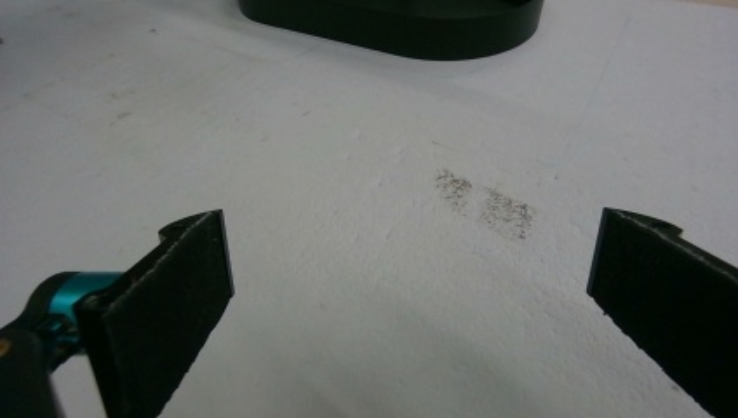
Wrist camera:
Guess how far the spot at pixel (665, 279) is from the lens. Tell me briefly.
The camera is 7.3 cm from the spot at pixel (665, 279).

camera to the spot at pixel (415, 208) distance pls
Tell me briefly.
Around 18.0 cm.

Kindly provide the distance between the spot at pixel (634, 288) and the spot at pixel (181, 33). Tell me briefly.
~38.4 cm

